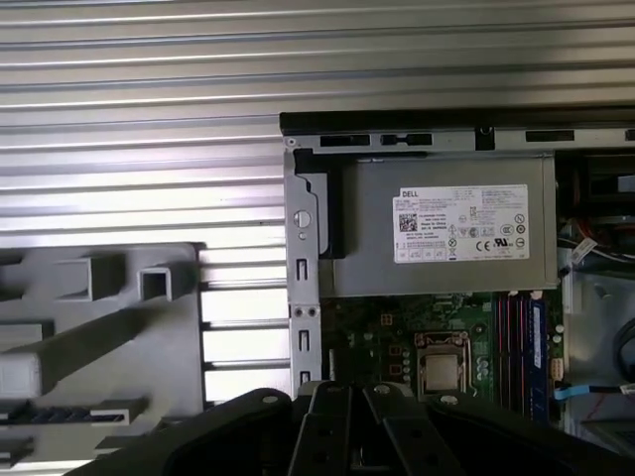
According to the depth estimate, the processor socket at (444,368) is 36.5 centimetres from the camera.
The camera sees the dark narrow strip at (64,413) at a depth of 36.7 centimetres.
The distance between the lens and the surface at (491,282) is 22.4 centimetres.
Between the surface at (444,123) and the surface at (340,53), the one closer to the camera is the surface at (444,123).
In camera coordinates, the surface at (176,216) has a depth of 37.7 centimetres.
